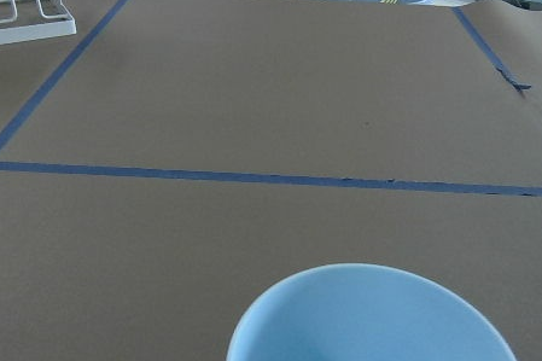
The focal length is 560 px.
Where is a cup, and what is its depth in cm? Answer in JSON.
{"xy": [360, 326], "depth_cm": 18.6}
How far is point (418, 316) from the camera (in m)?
0.179
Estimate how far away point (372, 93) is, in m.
0.476
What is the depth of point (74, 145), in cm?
38.5
